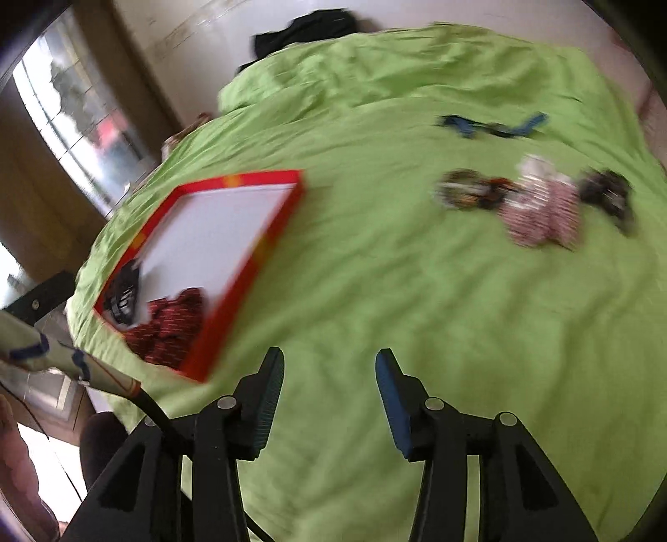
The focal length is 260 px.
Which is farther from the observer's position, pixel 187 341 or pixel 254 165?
pixel 254 165

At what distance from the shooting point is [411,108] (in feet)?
1.210

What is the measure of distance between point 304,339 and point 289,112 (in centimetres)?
52.5

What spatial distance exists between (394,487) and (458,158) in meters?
0.358

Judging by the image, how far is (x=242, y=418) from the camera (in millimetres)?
72

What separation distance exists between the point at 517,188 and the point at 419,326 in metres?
0.213

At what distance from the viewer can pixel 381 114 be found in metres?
0.380

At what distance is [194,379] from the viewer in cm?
17.9

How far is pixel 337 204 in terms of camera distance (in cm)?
27.6

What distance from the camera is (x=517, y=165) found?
9.77 inches

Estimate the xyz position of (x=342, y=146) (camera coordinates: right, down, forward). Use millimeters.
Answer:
(20, -218, 353)

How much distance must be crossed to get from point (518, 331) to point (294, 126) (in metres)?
0.525

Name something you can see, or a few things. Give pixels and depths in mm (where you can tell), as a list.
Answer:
- pink-and-white striped scrunchie (542, 209): 171 mm
- olive-and-brown scrunchie (463, 194): 228 mm
- flat blue-and-black striped band (492, 125)
- dark scrunchie (607, 194)

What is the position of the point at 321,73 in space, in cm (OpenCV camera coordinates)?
(-1.8, -49.1, 43.3)

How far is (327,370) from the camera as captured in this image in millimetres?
174

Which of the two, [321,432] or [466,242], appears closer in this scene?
[321,432]

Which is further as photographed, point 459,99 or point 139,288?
point 459,99

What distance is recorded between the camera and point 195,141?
21.72 inches
